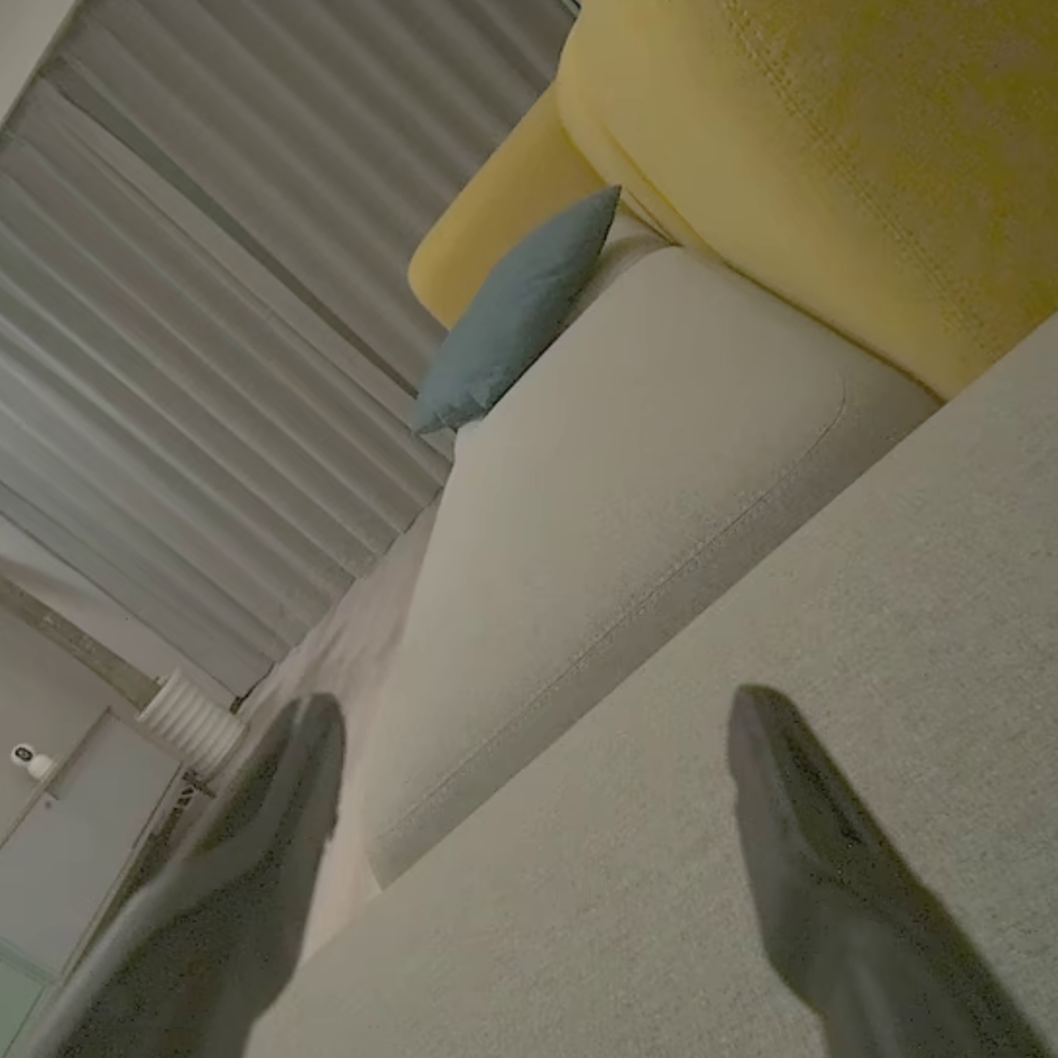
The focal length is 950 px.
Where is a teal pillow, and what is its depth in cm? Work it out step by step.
Position in the image: (508, 328)
Endpoints: (439, 428), (598, 194)
Span in the image = sqrt((598 - 439)**2 + (428 - 194)**2) = 283 px
Actual span ~ 51.4 cm
Distance = focal length * actual span / span in the image = 950 * 51.4 / 283 = 172.5 cm
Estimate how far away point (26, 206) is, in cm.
358.8
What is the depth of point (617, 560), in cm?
69.9
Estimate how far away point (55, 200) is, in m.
3.578
